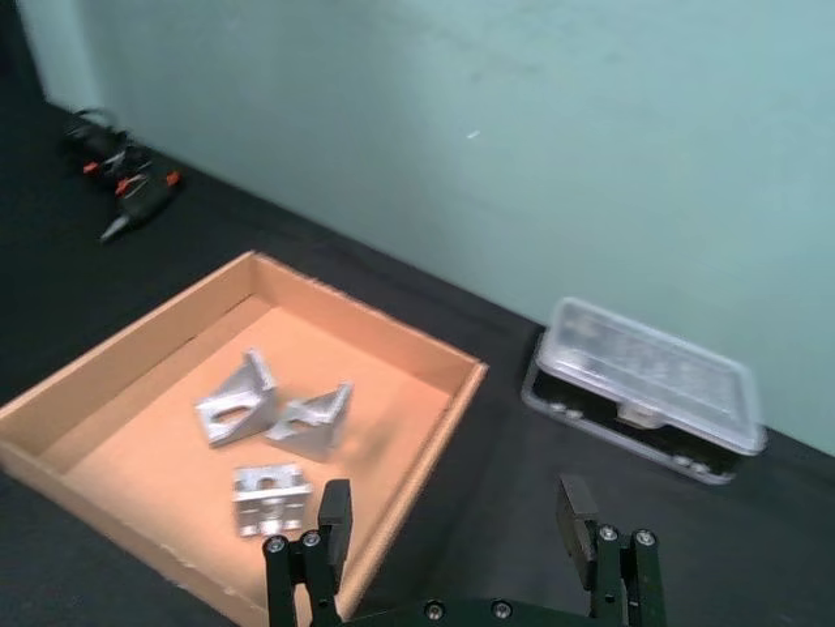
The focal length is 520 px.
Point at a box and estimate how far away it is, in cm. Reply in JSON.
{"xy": [106, 436], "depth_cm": 29.8}
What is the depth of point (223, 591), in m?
0.220
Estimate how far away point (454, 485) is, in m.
0.326
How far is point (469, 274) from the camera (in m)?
0.809
